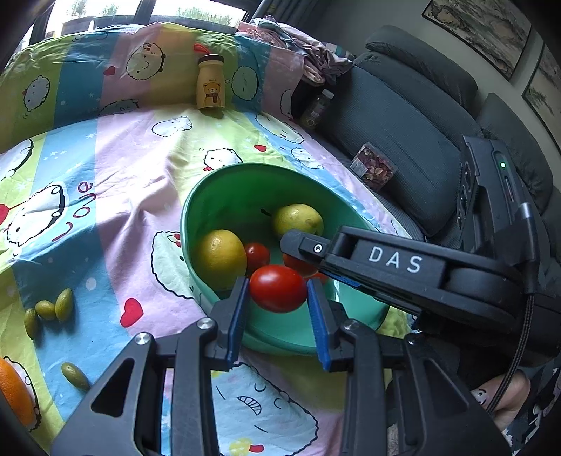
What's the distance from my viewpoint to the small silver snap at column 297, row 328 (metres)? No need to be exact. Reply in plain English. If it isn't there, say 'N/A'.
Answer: N/A
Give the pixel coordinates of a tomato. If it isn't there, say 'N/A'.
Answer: column 278, row 295
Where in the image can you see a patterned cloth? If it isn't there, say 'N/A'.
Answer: column 116, row 168
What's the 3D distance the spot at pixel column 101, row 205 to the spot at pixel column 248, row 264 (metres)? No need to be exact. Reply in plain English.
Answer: Taking depth into account, the spot at pixel column 101, row 205 and the spot at pixel column 248, row 264 are 0.18 meters apart.
